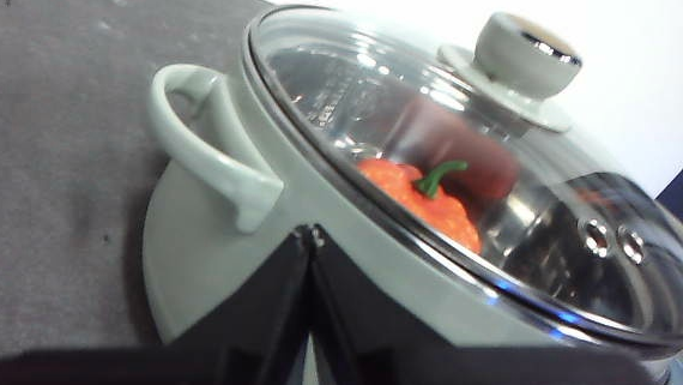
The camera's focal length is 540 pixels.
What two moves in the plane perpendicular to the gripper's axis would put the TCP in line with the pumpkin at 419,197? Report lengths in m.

The gripper should go 0.056 m to the right and 0.055 m down.

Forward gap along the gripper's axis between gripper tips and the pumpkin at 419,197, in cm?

13.1 cm more.

